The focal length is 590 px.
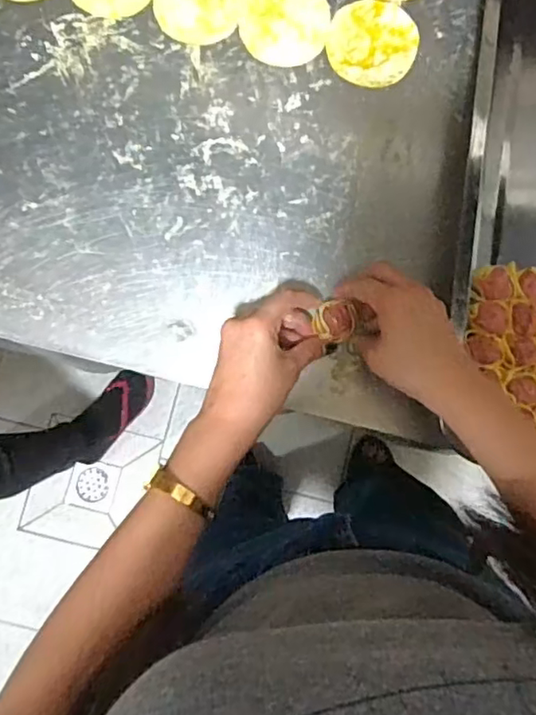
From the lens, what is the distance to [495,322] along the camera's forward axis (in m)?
0.478

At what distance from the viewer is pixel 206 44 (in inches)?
20.70

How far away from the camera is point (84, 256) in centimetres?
51.3

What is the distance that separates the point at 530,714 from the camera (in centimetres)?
19.4

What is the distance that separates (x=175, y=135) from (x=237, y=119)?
5.8 cm

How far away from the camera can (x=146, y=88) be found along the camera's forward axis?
523mm

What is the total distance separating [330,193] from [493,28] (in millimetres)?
193

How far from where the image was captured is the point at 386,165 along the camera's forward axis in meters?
0.521

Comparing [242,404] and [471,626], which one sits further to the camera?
[242,404]

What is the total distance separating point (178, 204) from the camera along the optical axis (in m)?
0.519

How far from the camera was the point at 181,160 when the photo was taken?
1.704 feet

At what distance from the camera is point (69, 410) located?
1347 mm

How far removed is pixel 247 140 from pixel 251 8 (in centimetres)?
13.0

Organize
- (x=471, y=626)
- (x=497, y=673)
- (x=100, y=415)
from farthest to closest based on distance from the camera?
(x=100, y=415), (x=471, y=626), (x=497, y=673)

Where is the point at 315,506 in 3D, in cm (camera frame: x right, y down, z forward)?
(10.2, 31.2, 129.3)

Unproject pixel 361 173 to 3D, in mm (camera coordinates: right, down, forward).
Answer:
(85, -167, 520)

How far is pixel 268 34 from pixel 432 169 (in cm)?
19.9

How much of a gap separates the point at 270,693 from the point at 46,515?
1.233 metres

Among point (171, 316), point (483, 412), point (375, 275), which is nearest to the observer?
point (483, 412)

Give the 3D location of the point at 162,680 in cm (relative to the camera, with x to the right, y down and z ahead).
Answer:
(-3.7, 11.2, 22.0)

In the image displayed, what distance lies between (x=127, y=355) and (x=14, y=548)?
1002 mm

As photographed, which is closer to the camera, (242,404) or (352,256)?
(242,404)

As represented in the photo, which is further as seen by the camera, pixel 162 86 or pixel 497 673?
pixel 162 86
